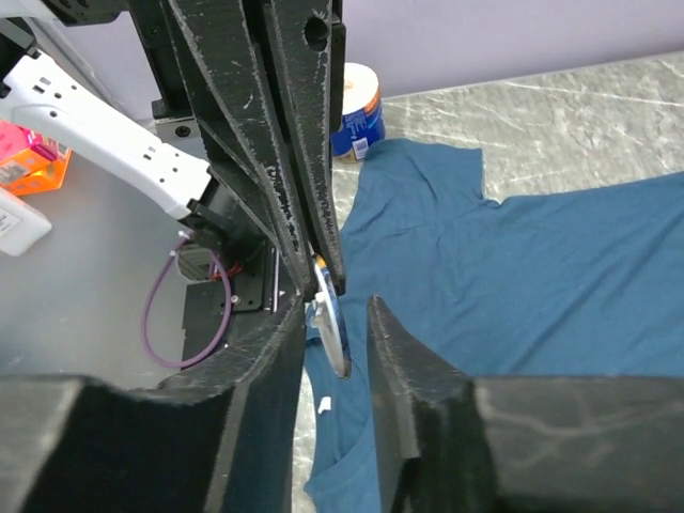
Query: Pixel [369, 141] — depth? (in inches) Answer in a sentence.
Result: Its depth is about 24.5 inches.
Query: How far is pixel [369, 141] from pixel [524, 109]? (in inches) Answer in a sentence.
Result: I get 9.6 inches.
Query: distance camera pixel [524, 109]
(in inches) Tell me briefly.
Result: Looks like 25.2 inches.
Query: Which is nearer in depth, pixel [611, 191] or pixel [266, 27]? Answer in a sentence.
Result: The closer one is pixel [266, 27].
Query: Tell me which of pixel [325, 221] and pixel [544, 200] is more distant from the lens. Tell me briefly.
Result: pixel [544, 200]
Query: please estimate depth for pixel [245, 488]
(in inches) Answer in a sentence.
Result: I'd say 2.9 inches.
